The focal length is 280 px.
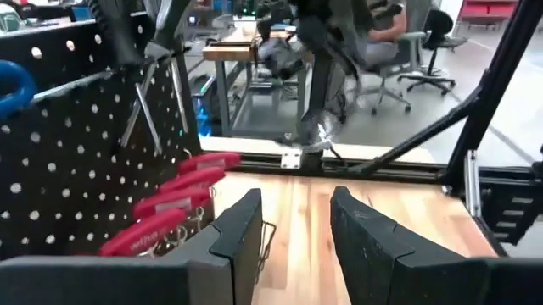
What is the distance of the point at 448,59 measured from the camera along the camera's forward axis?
449.7cm

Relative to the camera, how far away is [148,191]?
0.306 meters

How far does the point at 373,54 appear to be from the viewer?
28.5 centimetres

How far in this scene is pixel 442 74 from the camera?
12.149 ft

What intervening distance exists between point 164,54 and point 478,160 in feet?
2.365

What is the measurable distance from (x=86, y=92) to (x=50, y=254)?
5.04 inches

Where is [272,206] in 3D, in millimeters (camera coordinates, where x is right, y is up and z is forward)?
(-1, -122, 650)

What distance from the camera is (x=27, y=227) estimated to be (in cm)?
19.1

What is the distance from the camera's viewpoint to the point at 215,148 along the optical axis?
861mm

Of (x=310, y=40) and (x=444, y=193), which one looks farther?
(x=444, y=193)

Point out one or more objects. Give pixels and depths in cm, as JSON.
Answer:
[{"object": "red handles", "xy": [174, 204], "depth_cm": 27.1}]

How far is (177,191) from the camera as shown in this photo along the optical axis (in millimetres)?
283

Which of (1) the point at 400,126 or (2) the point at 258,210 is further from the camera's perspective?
(1) the point at 400,126

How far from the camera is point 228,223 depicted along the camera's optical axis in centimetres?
7.4

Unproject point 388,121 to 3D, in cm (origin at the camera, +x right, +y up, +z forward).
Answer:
(120.0, 34.8, 286.3)

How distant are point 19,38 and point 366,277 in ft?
0.772

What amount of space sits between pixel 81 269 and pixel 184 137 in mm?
340

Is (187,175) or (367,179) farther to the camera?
(367,179)
